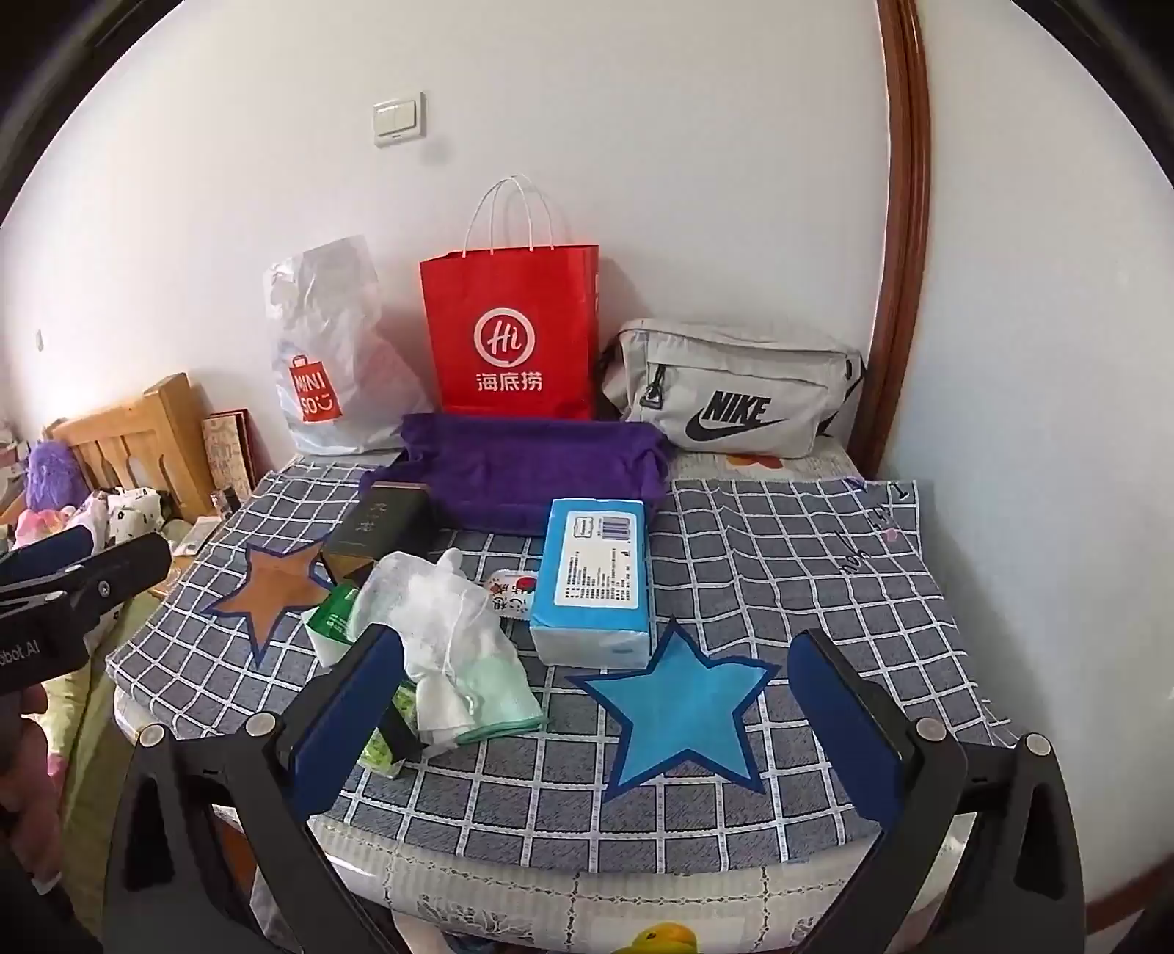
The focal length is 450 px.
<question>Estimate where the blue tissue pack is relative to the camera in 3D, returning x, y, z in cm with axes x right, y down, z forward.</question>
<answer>(-0.3, 8.2, 33.5)</answer>
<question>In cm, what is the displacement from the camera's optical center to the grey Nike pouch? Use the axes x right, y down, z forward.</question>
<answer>(16.5, -14.9, 58.2)</answer>
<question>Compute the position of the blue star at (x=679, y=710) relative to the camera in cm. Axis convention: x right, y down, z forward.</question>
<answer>(6.3, 16.1, 31.6)</answer>
